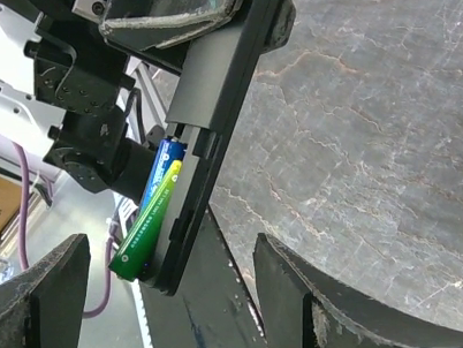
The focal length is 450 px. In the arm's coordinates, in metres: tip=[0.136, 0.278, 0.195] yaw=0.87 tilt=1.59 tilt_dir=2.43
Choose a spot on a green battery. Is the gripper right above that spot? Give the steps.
Green battery: pixel (130, 257)
Going straight down, the gripper lands at: (169, 243)
Offset right in the picture ≈ -0.008 m
Offset up in the picture ≈ -0.005 m
Picture right, in the arm's axes = (cos(yaw), sin(yaw)) = (cos(0.87), sin(0.87)) = (0.645, 0.764)
Picture up, in the arm's axes = (-sin(yaw), cos(yaw)) = (-0.764, 0.645)
Move = offset right × picture right + offset up × picture up = -0.008 × (0.645, 0.764) + (-0.005) × (-0.764, 0.645) = (-0.001, -0.009) m
Target = tip + move = (0.136, 0.278) + (-0.001, -0.009) = (0.135, 0.269) m
Distance to move = √((-0.001)² + (-0.009)²) = 0.009 m
Lined up (within 0.02 m)? 0.009 < 0.02, so yes
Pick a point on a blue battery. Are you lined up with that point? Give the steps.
Blue battery: pixel (172, 150)
Going straight down, the gripper lands at: (169, 243)
Offset right in the picture ≈ 0.012 m
Offset up in the picture ≈ 0.030 m
Picture right, in the arm's axes = (cos(yaw), sin(yaw)) = (cos(0.87), sin(0.87)) = (0.645, 0.764)
Picture up, in the arm's axes = (-sin(yaw), cos(yaw)) = (-0.764, 0.645)
Move = offset right × picture right + offset up × picture up = 0.012 × (0.645, 0.764) + 0.030 × (-0.764, 0.645) = (-0.015, 0.029) m
Target = tip + move = (0.136, 0.278) + (-0.015, 0.029) = (0.121, 0.307) m
Distance to move = √((-0.015)² + 0.029²) = 0.033 m
Lined up (within 0.02 m)? 0.033 ≥ 0.02, so no
